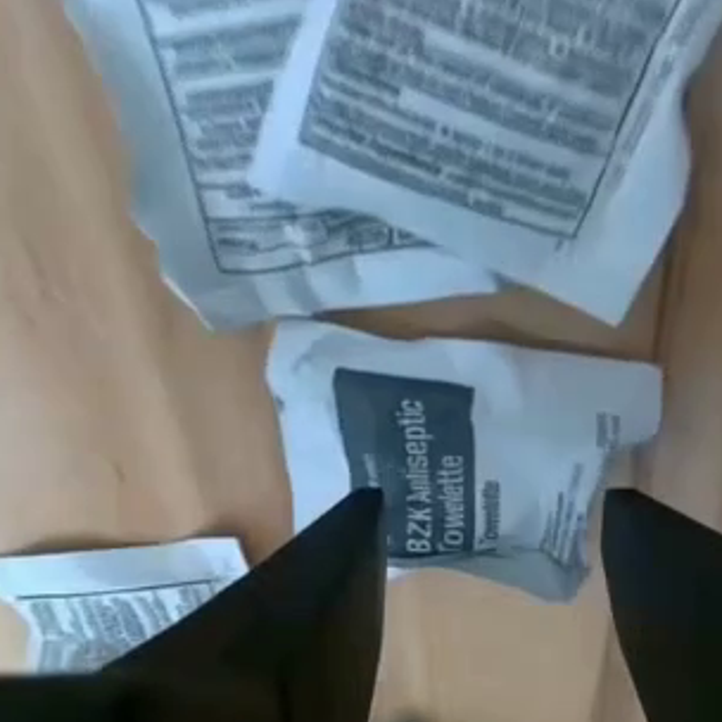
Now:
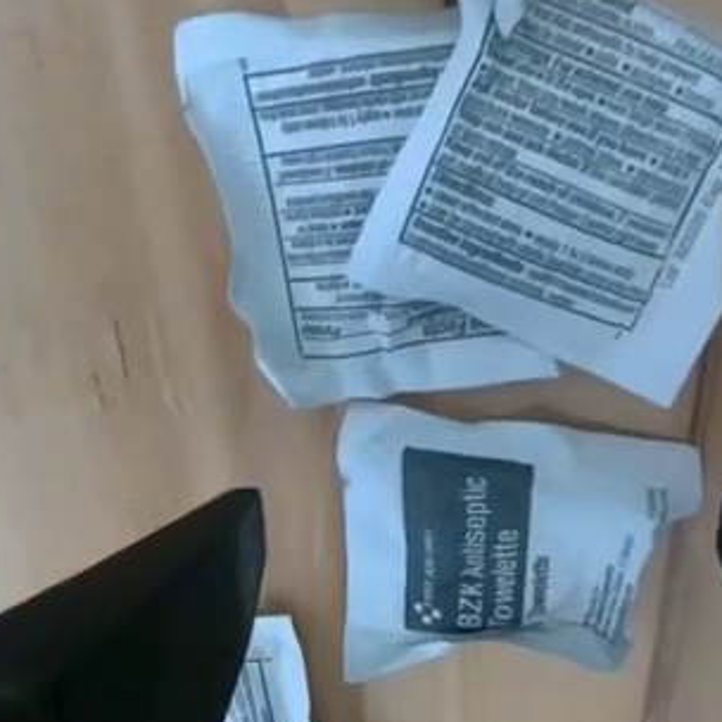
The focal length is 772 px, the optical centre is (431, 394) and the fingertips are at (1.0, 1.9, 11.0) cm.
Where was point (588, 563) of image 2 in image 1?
[539, 489]
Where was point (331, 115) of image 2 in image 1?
out of view
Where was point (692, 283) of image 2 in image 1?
[641, 183]
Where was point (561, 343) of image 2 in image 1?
[495, 254]
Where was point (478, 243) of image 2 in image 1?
[388, 142]
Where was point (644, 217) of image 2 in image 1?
[579, 107]
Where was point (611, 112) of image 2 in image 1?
out of view
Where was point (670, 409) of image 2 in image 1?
[621, 326]
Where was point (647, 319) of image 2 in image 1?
[591, 225]
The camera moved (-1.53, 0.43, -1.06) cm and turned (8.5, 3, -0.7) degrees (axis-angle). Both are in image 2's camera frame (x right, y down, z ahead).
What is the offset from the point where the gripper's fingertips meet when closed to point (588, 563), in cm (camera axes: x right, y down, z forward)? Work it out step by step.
Match in image 1: (539, 489)
Lens distortion: small
Without the rotation = (539, 489) rotated by (-8.5, -3, 0.7) degrees = (499, 609)
Disparity in x = 499 − 588 = -89 px
Pixels from centre = 499 − 431 = 68 px
Depth = (focal length × move right − pixels from centre × move ahead) ÷ disparity = (772 × (-1.53) − 68 × (-1.06)) ÷ (-89) = (-1181.16 − (-72.08)) ÷ (-89) = -1109.08 ÷ (-89) = 12.5 cm
Right of the camera = (x − centre x) × depth ÷ focal length = (588 − 431) × 12.5 ÷ 772 = 2.5 cm
Down from the camera = (y − centre y) × depth ÷ focal length = (563 − 394) × 12.5 ÷ 772 = 2.7 cm
From the fingertips = (right, down, depth) − fingertips = (2.5, 2.7, 12.5) − (1.0, 1.9, 11.0) = (1.5, 0.8, 1.5) cm
Between the fingers? maybe
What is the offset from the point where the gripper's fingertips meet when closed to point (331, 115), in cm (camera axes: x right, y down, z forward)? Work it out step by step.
Match in image 1: out of view, so can't triangulate
Depth by eye ≈ 10.2 cm
Right of the camera = (x − centre x) × depth ÷ focal length = (331 − 431) × 10.2 ÷ 772 = -1.3 cm
Down from the camera = (y − centre y) × depth ÷ focal length = (115 − 394) × 10.2 ÷ 772 = -3.7 cm
From the fingertips = (right, down, depth) − fingertips = (-1.3, -3.7, 10.2) − (1.0, 1.9, 11.0) = (-2.3, -5.6, -0.8) cm
Between the fingers? no
